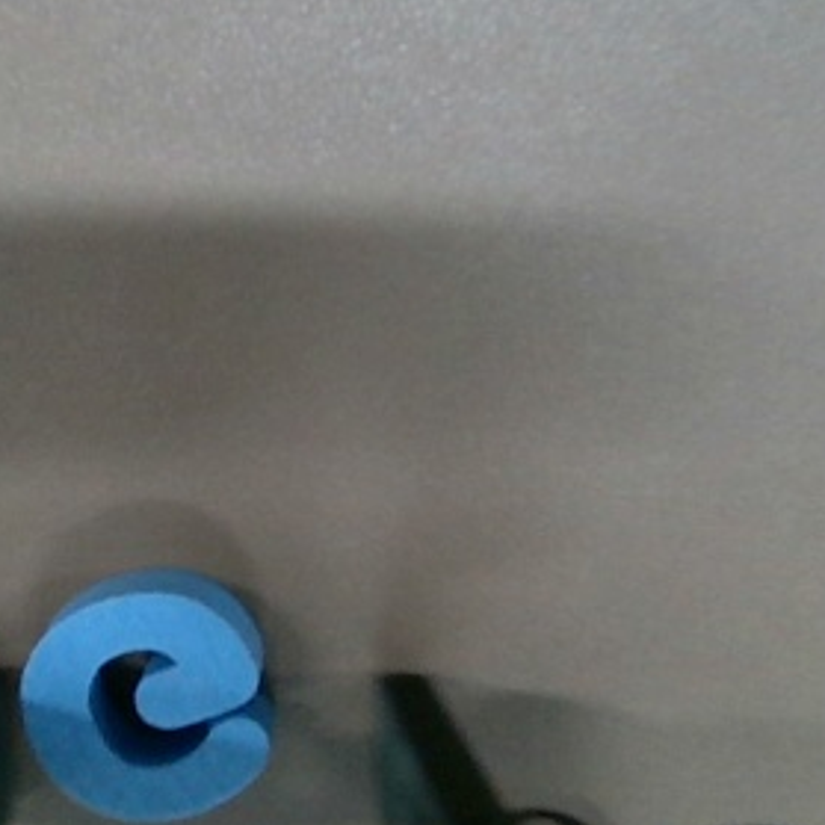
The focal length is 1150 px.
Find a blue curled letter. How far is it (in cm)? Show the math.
Pixel: (143, 699)
Endpoints: (128, 576), (163, 821)
Span in the image = sqrt((163 - 128)^2 + (821 - 576)^2) = 247 px
Physical span ≈ 3.2 cm
Distance from the camera = focal length * physical span / span in the image = 1150 * 3.2 / 247 = 14.9 cm
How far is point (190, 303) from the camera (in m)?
0.146
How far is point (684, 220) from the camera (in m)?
0.140
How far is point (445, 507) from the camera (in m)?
0.150
